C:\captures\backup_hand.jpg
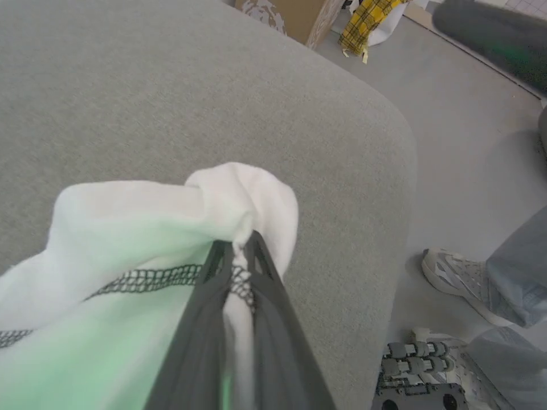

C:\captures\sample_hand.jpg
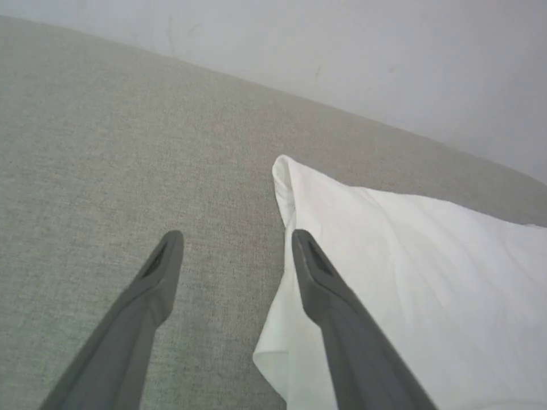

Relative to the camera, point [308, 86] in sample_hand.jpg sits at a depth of 54.0 centimeters.
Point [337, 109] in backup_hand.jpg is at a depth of 29.5 centimeters.
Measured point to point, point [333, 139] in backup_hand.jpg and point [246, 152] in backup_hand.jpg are 9.5 centimeters apart.
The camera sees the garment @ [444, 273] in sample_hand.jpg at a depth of 22.6 centimeters.
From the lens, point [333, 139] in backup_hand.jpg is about 26.8 centimeters away.
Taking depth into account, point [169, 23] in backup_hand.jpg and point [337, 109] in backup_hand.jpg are 19.5 centimeters apart.
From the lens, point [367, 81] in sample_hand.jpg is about 53.6 centimeters away.
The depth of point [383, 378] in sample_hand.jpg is 5.7 centimeters.
